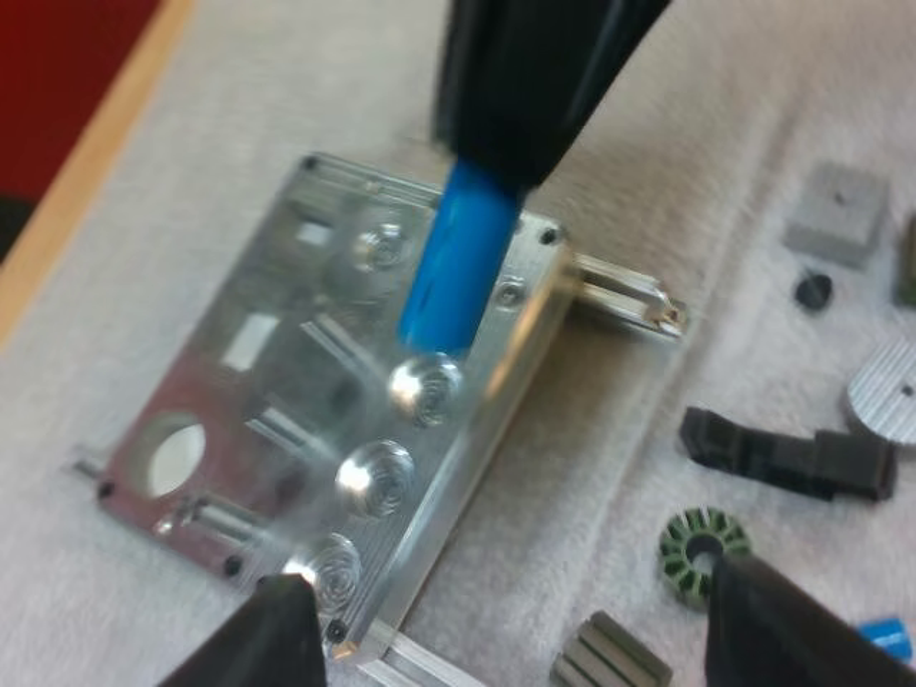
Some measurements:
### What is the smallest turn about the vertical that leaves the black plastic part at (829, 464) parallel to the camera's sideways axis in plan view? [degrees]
20°

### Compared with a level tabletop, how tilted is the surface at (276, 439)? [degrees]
1°

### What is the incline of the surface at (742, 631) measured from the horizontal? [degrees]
70°

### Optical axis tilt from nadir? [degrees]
30°

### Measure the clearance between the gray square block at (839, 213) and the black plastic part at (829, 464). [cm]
10 cm

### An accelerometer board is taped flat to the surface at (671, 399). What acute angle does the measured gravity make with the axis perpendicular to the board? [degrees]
0°

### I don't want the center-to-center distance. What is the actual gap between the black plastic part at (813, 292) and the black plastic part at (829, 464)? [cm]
7 cm

